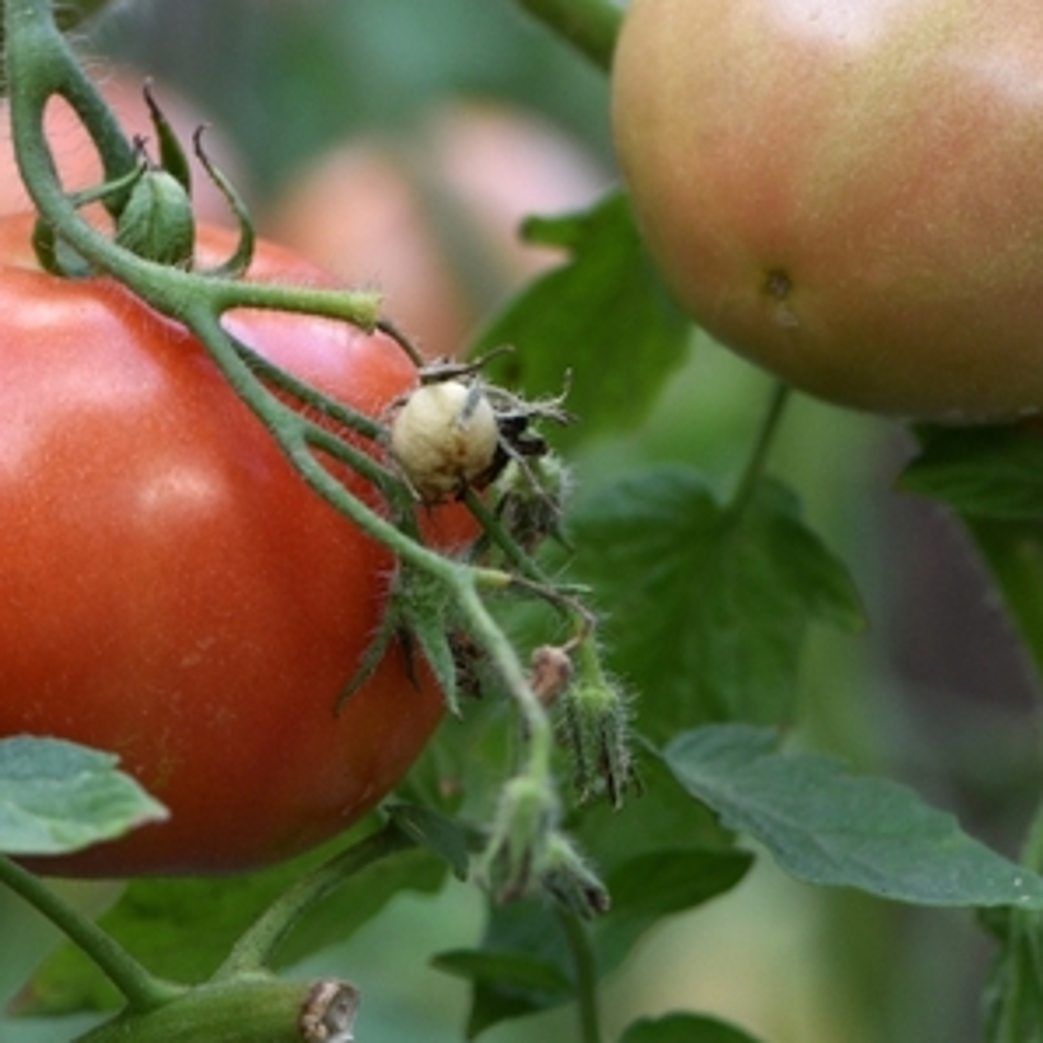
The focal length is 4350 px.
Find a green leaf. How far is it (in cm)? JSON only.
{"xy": [218, 922], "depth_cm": 56.0}
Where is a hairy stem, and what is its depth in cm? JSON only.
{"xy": [306, 901], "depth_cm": 46.7}
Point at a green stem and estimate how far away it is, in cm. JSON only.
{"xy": [78, 932], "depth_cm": 45.4}
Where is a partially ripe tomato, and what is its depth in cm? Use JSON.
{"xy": [96, 533], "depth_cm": 45.1}
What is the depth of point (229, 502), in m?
0.453
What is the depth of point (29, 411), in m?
0.453
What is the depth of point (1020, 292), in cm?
48.7
